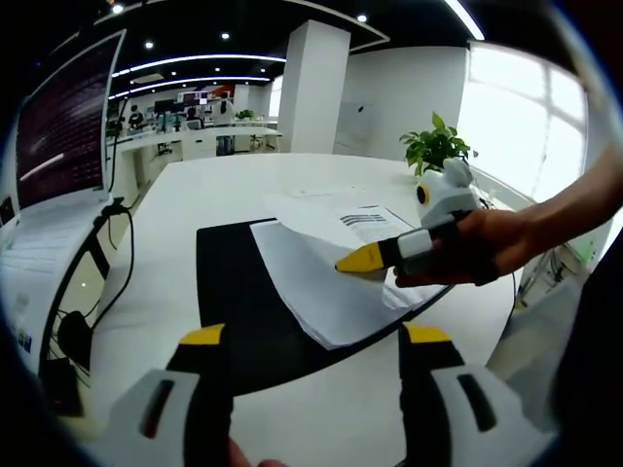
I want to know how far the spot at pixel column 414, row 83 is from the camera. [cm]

207.2 centimetres.

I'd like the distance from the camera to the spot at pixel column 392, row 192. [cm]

About 73.2 centimetres.

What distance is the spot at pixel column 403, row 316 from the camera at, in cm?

I'd say 25.3 centimetres.

